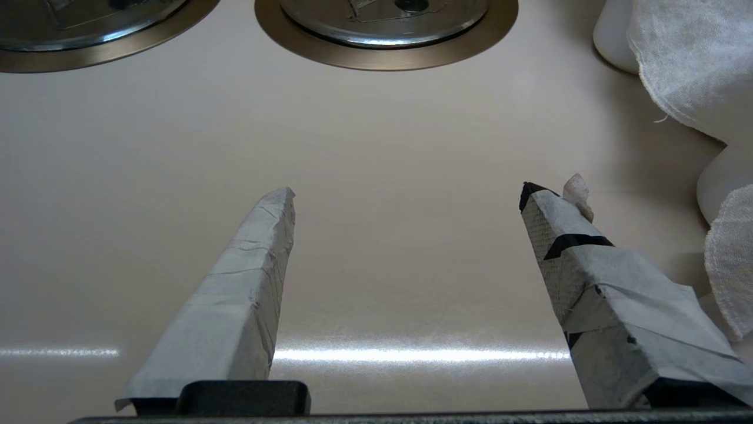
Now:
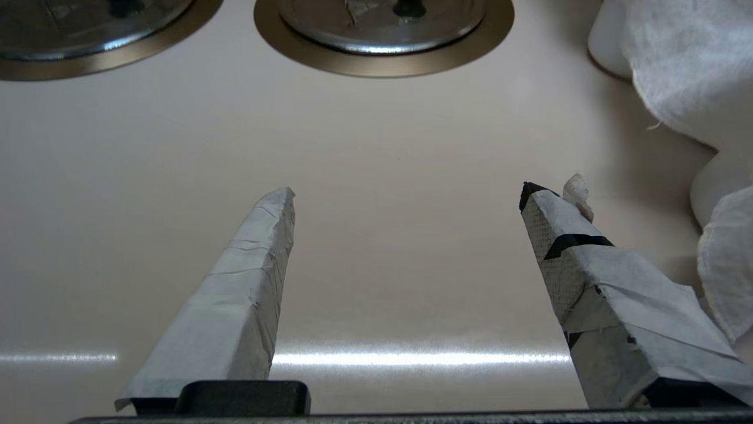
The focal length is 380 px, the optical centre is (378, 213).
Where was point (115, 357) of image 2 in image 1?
[116, 351]
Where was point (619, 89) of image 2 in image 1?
[624, 83]
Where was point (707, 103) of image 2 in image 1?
[716, 96]
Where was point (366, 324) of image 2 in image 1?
[368, 319]
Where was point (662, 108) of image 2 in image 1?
[670, 101]
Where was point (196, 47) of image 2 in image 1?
[196, 40]
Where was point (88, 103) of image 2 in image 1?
[87, 95]
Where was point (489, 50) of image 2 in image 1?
[493, 44]
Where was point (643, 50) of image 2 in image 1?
[650, 43]
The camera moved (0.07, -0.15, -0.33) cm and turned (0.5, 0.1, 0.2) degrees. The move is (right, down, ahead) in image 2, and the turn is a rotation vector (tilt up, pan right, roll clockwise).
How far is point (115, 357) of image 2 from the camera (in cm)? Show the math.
In image 1: (116, 351)
Lens distortion: small
With the camera's turn undone = (116, 351) rotated by (-0.5, -0.1, -0.2) degrees = (115, 356)
Parallax in y = 356 - 357 = -1 px, too small to triangulate
Estimated depth ≈ 22.9 cm
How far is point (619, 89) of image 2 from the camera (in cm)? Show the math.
In image 1: (624, 83)
Lens distortion: small
With the camera's turn undone = (624, 83) rotated by (-0.5, -0.1, -0.2) degrees = (622, 86)
Parallax in x = 622 - 619 = 3 px, too small to triangulate
Estimated depth ≈ 36.0 cm
